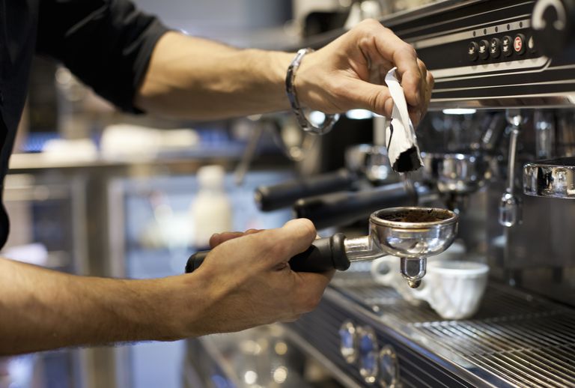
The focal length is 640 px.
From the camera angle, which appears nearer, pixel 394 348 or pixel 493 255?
pixel 394 348

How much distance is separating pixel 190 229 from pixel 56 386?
2.22ft

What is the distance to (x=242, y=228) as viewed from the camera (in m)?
2.39

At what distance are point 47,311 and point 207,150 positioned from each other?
1.86 meters

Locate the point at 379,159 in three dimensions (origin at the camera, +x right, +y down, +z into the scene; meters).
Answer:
(0.15, -0.06, 1.07)

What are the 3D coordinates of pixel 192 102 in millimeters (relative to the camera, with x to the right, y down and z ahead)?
(-166, -159, 1118)

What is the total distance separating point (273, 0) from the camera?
121 inches

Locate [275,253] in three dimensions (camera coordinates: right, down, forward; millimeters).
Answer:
(-12, 56, 607)

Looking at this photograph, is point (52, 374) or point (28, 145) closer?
point (52, 374)

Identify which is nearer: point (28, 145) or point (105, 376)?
point (105, 376)

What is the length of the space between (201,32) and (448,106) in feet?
7.80

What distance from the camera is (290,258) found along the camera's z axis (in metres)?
0.62

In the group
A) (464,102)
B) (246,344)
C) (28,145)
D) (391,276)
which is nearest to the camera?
(464,102)

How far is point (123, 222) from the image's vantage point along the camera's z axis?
7.29 feet

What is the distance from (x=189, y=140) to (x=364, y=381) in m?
1.80

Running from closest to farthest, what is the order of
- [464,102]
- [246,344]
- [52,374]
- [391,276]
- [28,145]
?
[464,102], [391,276], [246,344], [52,374], [28,145]

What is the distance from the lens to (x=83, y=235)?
2.17 meters

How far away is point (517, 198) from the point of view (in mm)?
759

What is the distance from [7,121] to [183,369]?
67 centimetres

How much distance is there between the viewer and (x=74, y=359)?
209 cm

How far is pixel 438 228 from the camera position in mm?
547

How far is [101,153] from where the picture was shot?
2.38 metres

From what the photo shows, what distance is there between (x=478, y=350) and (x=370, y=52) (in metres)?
0.36
